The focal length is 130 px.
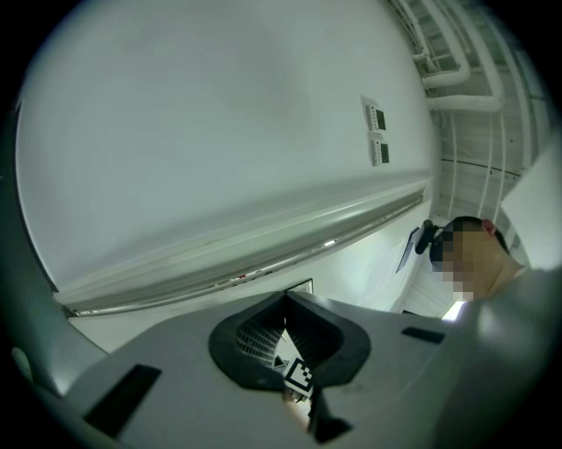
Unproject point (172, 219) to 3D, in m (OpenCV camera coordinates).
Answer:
(-0.219, -0.014, 0.227)

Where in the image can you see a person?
[478, 254]

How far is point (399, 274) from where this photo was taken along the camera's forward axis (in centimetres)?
65.0

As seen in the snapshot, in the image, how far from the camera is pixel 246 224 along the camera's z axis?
0.28 meters

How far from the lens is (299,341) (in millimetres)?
87

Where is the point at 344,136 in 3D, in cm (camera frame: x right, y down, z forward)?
(17.5, -24.7, 29.9)

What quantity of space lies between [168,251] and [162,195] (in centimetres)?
12.1

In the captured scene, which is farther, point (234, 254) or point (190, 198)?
point (234, 254)

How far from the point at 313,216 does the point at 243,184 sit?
17.5 centimetres

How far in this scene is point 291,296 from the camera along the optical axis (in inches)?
3.62

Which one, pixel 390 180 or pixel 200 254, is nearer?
pixel 200 254

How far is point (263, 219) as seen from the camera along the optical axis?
0.28m

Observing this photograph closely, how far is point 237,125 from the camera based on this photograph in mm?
214

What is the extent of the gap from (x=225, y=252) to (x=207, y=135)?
0.24 m

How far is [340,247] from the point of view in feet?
1.17

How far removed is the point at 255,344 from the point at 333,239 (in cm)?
32.1

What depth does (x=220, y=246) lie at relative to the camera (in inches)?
10.59

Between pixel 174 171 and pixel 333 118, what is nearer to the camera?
pixel 174 171
